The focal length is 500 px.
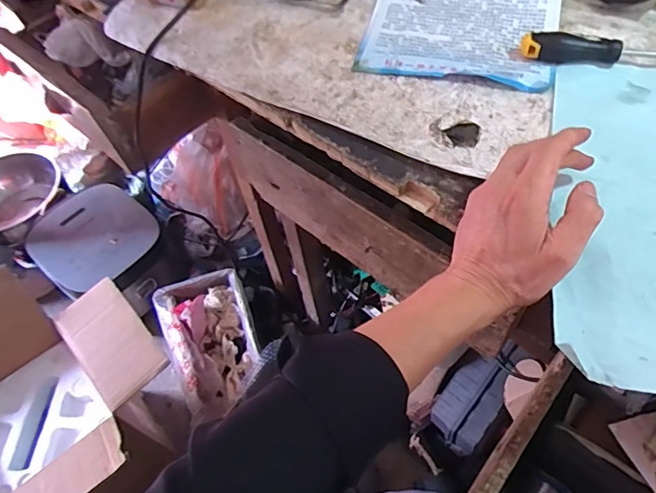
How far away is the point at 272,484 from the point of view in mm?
282

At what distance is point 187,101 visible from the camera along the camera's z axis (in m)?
0.69

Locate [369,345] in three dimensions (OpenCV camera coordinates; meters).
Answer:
(0.029, 0.069, 0.345)

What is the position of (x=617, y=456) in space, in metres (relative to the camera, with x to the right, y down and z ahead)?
(0.245, 0.177, 0.408)

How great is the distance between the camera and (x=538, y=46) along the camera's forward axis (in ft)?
1.63

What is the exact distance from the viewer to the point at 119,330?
84.0cm

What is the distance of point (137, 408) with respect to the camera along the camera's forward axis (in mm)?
1027

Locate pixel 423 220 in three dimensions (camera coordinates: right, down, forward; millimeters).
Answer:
(111, -30, 572)

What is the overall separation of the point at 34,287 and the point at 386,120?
3.724 feet

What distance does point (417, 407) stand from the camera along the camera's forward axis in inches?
37.04

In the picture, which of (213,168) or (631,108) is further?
(213,168)

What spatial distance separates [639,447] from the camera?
41.3cm

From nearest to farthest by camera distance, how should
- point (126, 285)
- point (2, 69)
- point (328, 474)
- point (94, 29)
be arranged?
point (328, 474) → point (94, 29) → point (126, 285) → point (2, 69)

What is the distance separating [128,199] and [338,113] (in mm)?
831

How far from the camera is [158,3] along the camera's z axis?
2.031 feet

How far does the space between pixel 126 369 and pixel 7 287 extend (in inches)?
9.76

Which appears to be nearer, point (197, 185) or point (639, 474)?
point (639, 474)

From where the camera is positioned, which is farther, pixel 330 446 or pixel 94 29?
pixel 94 29

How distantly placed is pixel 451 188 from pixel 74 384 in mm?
740

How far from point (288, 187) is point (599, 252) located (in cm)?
35.9

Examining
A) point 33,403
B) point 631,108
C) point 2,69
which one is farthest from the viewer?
point 2,69

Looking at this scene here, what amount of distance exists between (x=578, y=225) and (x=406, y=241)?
194 mm

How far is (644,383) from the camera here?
0.32 meters
